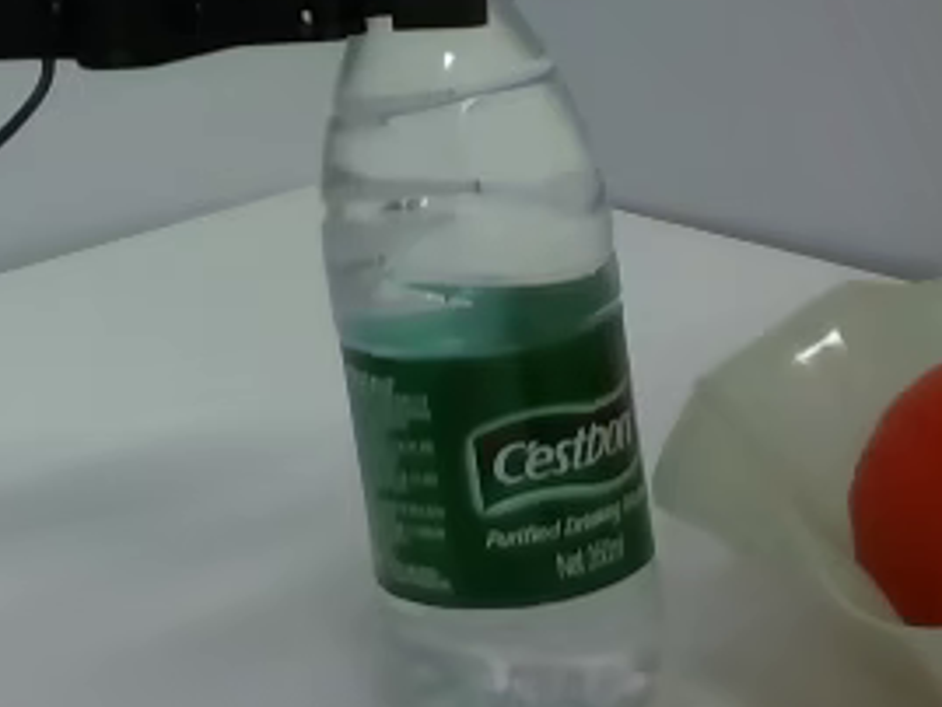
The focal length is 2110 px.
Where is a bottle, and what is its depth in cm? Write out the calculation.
Location: (471, 229)
Edges: (351, 394), (625, 357)
Size in pixels = √((625 - 351)² + (394 - 357)²) = 276 px
Actual size ≈ 5.5 cm
Distance from the camera = focal length · actual size / size in pixels = 2110 · 5.5 / 276 = 42.0 cm
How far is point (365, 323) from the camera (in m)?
0.422
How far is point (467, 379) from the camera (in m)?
0.410
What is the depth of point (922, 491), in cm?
42.2
